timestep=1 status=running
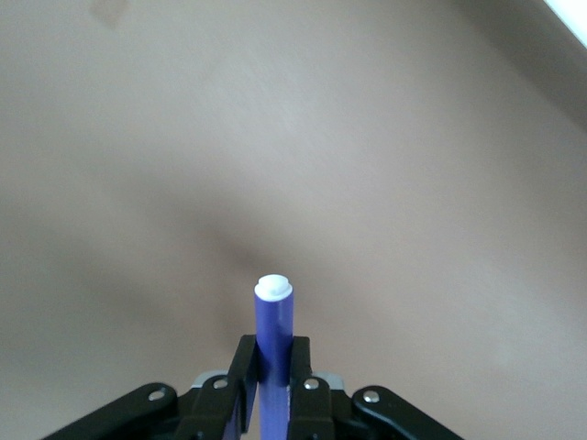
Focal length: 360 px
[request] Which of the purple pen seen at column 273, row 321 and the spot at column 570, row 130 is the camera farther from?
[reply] the spot at column 570, row 130
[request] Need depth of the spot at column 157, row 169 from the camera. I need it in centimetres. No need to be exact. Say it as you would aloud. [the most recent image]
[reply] thirty-four centimetres
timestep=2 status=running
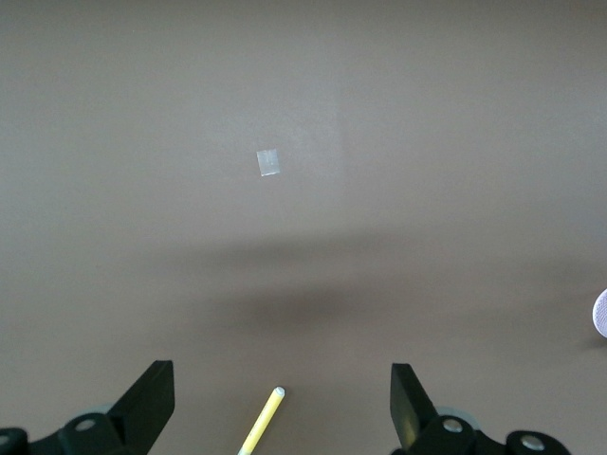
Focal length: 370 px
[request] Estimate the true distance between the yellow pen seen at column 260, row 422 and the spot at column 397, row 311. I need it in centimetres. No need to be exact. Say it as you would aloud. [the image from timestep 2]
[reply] twenty-three centimetres
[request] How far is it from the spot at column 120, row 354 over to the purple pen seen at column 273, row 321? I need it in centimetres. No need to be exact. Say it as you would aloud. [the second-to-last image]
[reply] twenty-nine centimetres
